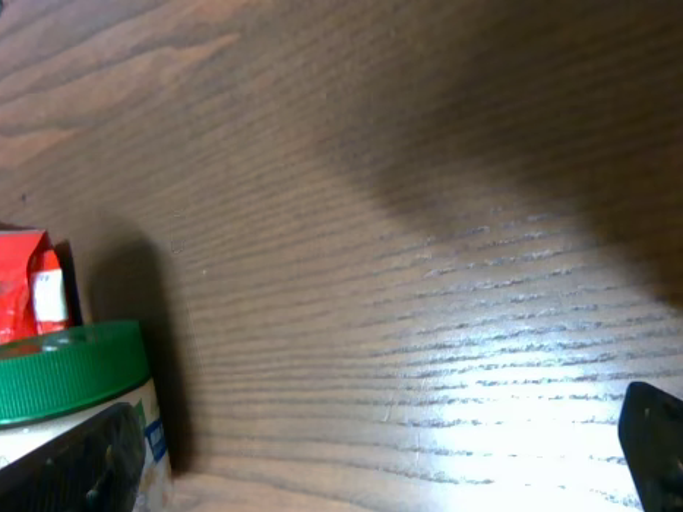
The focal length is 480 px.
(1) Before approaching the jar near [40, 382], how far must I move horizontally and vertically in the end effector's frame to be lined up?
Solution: It's 0.117 meters to the left and 0.038 meters down in the gripper's frame.
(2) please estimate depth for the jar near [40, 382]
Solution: 0.167 meters from the camera.
